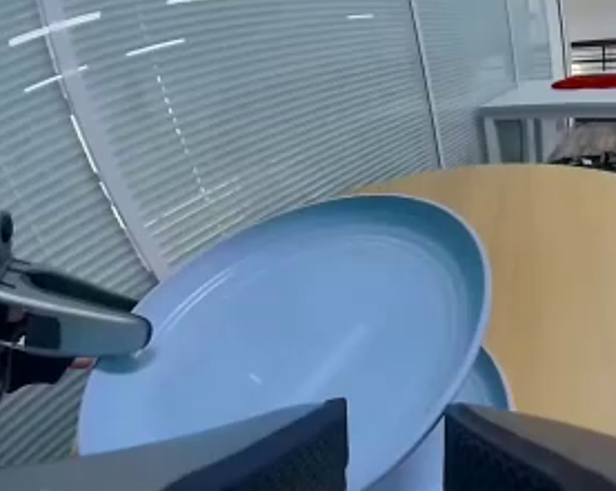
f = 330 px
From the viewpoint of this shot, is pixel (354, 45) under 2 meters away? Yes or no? yes
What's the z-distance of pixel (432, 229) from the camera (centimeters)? roughly 18.9 centimeters
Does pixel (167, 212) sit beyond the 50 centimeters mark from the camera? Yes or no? yes
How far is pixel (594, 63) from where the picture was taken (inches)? roughly 126.8 inches
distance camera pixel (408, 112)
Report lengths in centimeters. roughly 119.7 centimeters
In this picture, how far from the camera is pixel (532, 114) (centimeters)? roughly 124.8 centimeters
